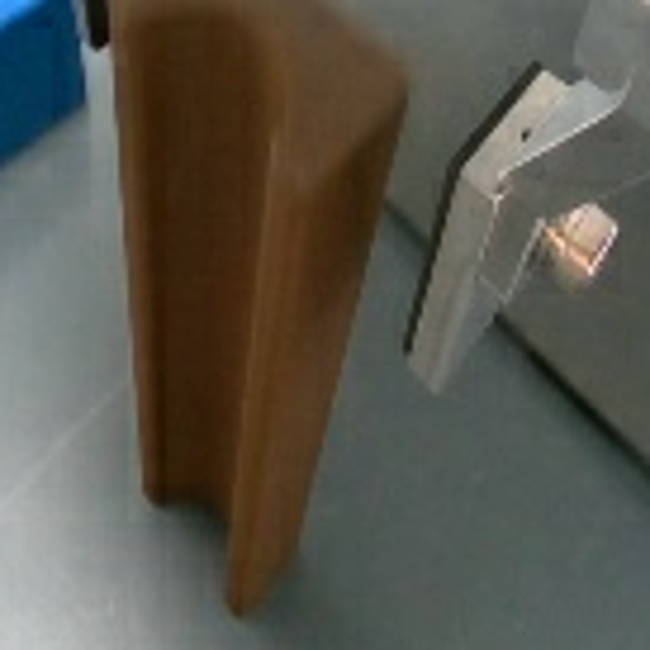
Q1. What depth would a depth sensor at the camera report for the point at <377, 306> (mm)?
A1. 292

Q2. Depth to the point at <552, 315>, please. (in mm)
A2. 282

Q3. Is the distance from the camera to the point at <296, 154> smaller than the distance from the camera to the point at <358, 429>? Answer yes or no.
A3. yes

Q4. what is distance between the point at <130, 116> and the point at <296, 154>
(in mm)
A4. 41

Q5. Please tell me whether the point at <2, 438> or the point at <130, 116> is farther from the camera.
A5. point at <2, 438>

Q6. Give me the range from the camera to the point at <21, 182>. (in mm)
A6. 290

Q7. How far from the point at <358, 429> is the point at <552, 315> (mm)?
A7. 78

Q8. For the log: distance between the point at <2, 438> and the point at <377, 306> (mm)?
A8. 143

